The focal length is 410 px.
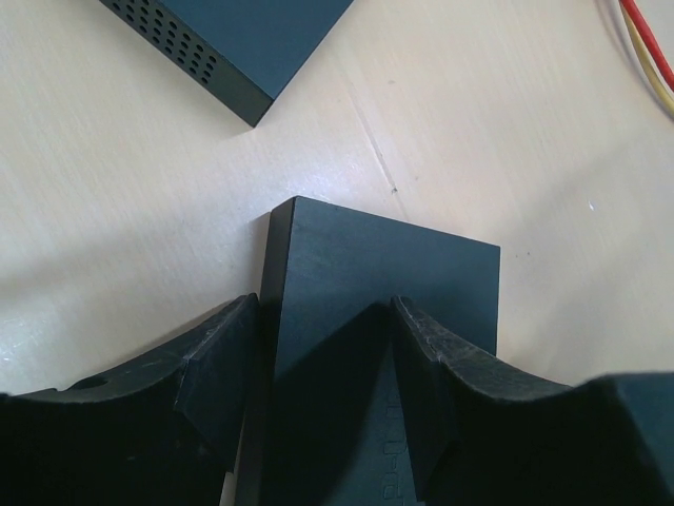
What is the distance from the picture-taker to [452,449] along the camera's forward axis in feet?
0.239

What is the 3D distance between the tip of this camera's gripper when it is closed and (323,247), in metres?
0.023

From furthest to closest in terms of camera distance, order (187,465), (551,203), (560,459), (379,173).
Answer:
1. (551,203)
2. (379,173)
3. (187,465)
4. (560,459)

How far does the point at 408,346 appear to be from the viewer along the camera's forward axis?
4.56 inches

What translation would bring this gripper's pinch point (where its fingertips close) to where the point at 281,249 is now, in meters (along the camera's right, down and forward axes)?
(-0.014, -0.019, -0.010)

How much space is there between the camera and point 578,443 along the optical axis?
4.0 cm

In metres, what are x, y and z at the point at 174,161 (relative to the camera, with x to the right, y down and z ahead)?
(-0.059, -0.034, 0.145)

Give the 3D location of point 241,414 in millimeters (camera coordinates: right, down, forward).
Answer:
(-31, 49, 128)

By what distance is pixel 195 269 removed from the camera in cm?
14.5

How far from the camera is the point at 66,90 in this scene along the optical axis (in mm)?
132

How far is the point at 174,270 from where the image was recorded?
142 millimetres

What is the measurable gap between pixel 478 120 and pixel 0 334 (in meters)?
0.222

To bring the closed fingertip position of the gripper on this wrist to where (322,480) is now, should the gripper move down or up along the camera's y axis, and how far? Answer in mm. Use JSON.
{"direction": "down", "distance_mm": 54}

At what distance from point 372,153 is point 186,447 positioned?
14.1 cm

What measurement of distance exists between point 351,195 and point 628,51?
27.3 centimetres

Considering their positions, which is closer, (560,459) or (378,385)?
(560,459)

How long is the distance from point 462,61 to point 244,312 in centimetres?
17.8

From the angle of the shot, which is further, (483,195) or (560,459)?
(483,195)

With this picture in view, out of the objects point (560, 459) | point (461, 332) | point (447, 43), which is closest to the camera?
point (560, 459)

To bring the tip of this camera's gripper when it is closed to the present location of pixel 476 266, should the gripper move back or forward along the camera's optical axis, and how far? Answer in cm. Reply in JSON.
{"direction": "forward", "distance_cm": 2.0}

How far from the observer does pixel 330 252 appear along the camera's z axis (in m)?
0.140

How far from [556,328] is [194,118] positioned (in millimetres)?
215

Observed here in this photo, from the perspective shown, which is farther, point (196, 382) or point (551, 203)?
point (551, 203)

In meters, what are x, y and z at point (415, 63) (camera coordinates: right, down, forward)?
(0.037, -0.096, 0.203)

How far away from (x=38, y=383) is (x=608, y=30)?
38.6cm

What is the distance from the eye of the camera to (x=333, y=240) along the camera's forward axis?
0.463 ft

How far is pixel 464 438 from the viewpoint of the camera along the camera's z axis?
6.6cm
